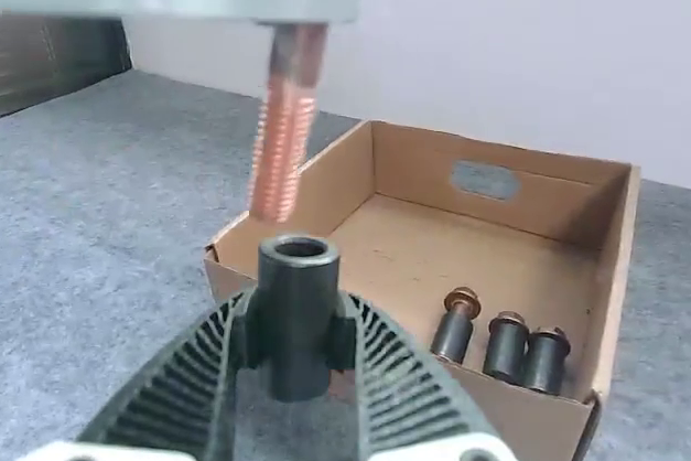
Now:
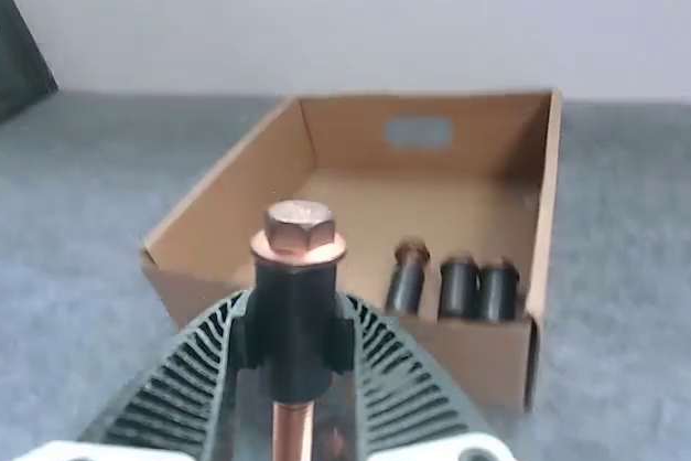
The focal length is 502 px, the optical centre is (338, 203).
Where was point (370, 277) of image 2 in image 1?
[419, 318]
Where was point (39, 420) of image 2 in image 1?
[74, 391]
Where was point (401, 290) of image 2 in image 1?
[448, 339]
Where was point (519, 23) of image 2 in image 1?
[603, 93]
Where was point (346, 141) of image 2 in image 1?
[410, 176]
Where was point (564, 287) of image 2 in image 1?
[614, 370]
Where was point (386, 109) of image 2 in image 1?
[457, 154]
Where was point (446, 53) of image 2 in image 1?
[522, 108]
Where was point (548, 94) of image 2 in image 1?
[626, 168]
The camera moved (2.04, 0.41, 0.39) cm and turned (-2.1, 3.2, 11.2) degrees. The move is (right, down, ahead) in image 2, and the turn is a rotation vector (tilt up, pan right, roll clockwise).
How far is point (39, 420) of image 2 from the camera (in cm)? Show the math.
In image 1: (74, 391)
Lens distortion: small
With the camera's turn undone = (74, 391) rotated by (2.1, -3.2, -11.2) degrees = (83, 426)
Parallax in x = 83 - 39 = 44 px
Pixels from centre = 83 - 338 = -255 px
Depth = (focal length × move right - pixels from centre × move ahead) / parallax = (502 × 2.04 - (-255) × 0.39) / 44 = (1024.08 - (-99.45)) / 44 = 1123.53 / 44 = 25.5 cm
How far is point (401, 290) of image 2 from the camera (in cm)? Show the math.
In image 1: (448, 339)
Lens distortion: small
With the camera's turn undone = (448, 339) rotated by (2.1, -3.2, -11.2) degrees = (440, 297)
Parallax in x = 440 - 401 = 39 px
Pixels from centre = 440 - 338 = 102 px
Depth = (focal length × move right - pixels from centre × move ahead) / parallax = (502 × 2.04 - 102 × 0.39) / 39 = (1024.08 - 39.78) / 39 = 984.3 / 39 = 25.2 cm
